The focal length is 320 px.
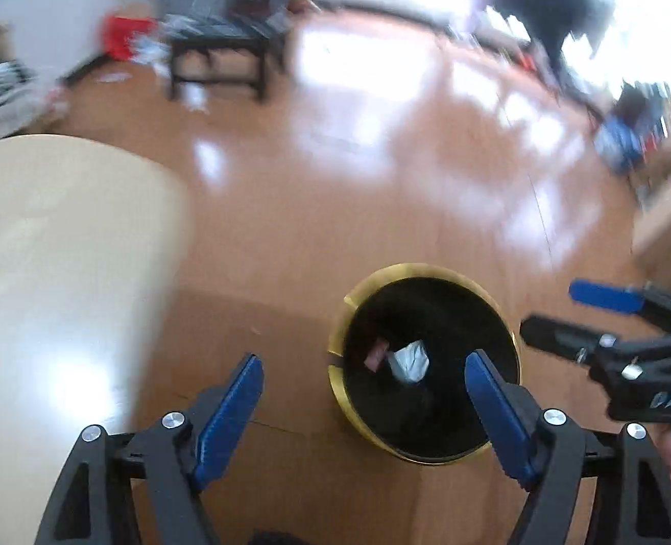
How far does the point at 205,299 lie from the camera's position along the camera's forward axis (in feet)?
2.01

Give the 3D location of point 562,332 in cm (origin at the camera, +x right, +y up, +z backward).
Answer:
(10.4, -2.8, -11.6)

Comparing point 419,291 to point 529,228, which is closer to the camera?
point 419,291

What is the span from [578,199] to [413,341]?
1184 mm

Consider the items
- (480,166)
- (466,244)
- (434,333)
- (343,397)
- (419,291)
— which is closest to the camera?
(343,397)

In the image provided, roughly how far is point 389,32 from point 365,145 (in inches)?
66.59

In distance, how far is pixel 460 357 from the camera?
0.47m

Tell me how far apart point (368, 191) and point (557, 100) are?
7.905 ft

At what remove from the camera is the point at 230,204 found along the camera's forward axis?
748mm

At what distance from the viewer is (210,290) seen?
0.62 m

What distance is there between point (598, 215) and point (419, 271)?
1.31m

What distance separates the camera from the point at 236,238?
0.70 metres

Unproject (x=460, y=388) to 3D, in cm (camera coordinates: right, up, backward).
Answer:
(20.6, -19.6, -46.9)

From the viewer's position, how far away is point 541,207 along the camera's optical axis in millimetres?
967

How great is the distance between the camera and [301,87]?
111.6cm

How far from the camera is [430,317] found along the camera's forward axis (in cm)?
48.2

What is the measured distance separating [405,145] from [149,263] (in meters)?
1.01

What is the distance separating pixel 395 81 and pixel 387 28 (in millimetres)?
1168

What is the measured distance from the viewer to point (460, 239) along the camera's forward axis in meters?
0.81

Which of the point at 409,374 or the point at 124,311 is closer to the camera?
the point at 124,311

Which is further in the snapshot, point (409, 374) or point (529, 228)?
point (529, 228)

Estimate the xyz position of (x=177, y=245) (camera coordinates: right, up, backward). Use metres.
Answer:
(-0.369, 0.061, -0.665)

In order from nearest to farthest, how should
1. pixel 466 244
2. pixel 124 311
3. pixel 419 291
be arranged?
pixel 124 311 → pixel 419 291 → pixel 466 244
